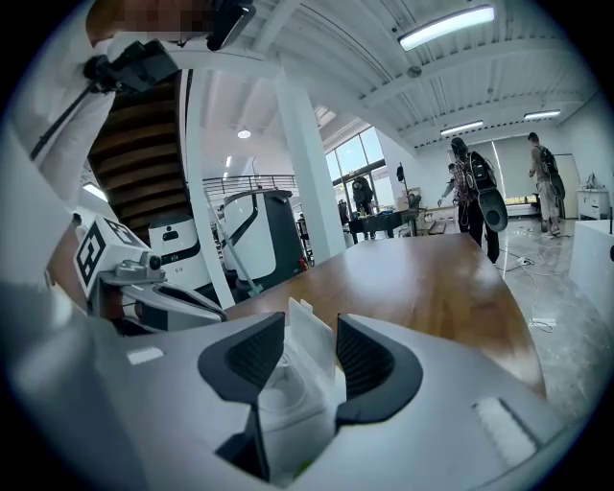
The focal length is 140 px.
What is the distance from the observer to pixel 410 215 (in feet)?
5.252

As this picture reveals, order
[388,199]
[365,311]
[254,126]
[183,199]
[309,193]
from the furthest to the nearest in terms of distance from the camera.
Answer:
[388,199]
[254,126]
[183,199]
[309,193]
[365,311]

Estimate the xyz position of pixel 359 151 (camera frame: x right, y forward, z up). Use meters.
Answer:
(2.356, 5.894, 4.328)

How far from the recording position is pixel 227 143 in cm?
497.8

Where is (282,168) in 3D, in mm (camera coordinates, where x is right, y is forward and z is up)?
(-1368, 7024, 3949)

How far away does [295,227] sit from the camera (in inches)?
58.00

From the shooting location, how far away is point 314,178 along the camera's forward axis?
42.09 inches

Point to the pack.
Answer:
[280, 413]

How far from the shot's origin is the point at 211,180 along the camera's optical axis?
543.4 centimetres

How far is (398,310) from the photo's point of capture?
0.723 feet

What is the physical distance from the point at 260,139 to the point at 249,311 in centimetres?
754.2

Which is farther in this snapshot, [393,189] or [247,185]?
[247,185]

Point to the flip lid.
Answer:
(312, 347)

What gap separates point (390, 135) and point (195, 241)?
4.412 meters

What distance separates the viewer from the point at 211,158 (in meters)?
4.907

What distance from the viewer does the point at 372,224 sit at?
136.4 cm

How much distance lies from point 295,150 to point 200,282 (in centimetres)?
162.9

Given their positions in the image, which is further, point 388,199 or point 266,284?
point 388,199

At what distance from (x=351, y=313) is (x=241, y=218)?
4.108 feet
